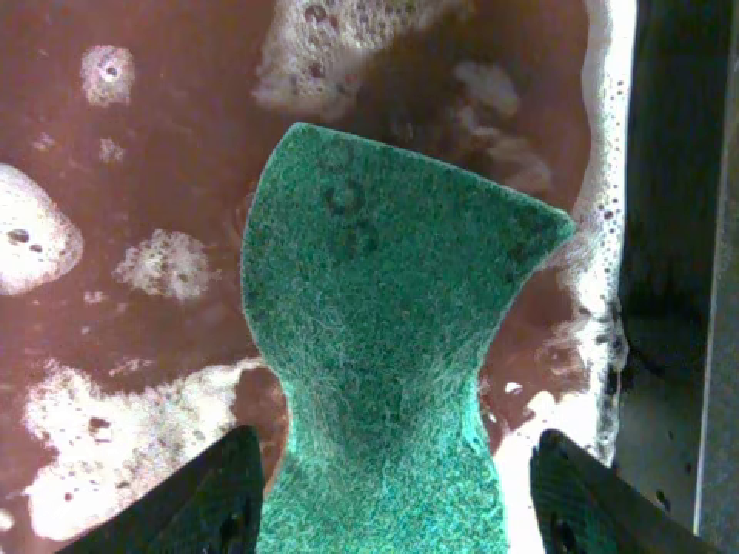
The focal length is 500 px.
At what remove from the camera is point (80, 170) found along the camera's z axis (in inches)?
4.93

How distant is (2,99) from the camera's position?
12.4cm

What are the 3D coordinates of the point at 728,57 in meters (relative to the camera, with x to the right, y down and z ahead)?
(0.071, -0.044, 0.094)

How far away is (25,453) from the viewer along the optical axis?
0.129 meters

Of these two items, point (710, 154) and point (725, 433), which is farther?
point (725, 433)

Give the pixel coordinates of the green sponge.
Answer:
[387,293]

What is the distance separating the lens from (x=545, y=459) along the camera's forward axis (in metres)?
0.086

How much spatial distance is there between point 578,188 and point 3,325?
147 millimetres

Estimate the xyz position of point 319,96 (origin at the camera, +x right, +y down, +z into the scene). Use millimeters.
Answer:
(-12, -44, 123)

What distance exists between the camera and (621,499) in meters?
0.064

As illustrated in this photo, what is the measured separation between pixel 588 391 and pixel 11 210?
15.2 centimetres

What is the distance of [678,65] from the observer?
108 mm

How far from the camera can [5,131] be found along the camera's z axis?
0.124 metres

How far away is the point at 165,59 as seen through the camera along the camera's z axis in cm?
12.3

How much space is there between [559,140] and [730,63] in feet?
0.126
